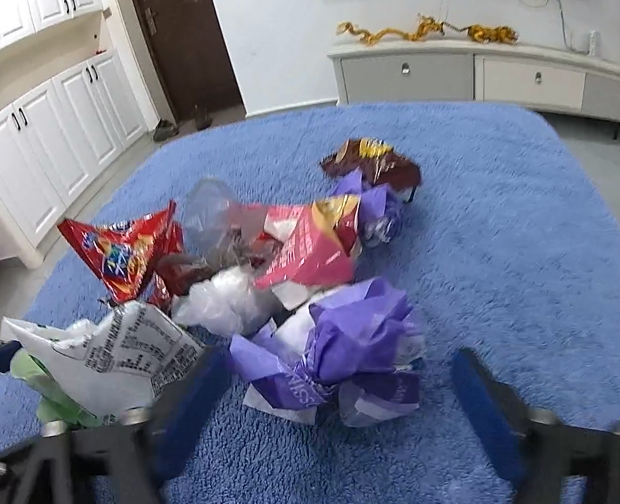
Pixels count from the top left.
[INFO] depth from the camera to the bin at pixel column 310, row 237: no bin visible
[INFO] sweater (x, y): not in this picture
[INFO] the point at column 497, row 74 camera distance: 1086 mm
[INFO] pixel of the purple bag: column 344, row 356
